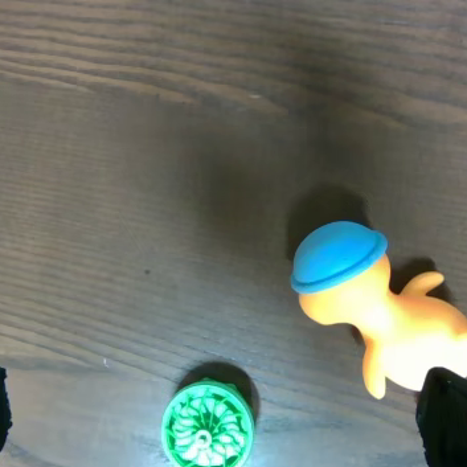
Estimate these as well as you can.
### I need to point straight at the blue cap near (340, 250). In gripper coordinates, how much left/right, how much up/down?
Shift 67 millimetres to the right and 27 millimetres down.

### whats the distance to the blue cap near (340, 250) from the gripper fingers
The gap is 138 millimetres.

